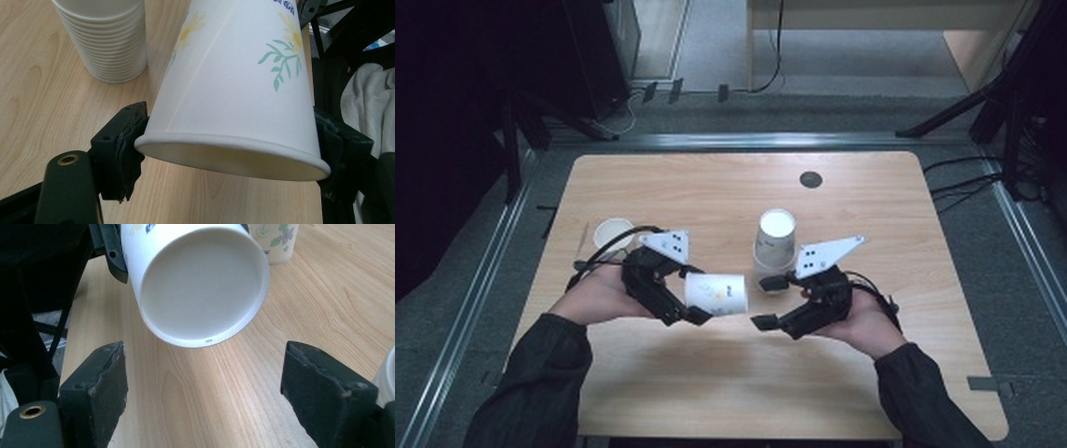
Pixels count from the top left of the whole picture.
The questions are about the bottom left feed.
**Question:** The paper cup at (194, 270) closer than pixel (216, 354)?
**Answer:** yes

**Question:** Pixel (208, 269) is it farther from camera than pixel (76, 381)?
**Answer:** yes

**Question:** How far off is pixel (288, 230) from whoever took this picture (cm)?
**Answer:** 32.4

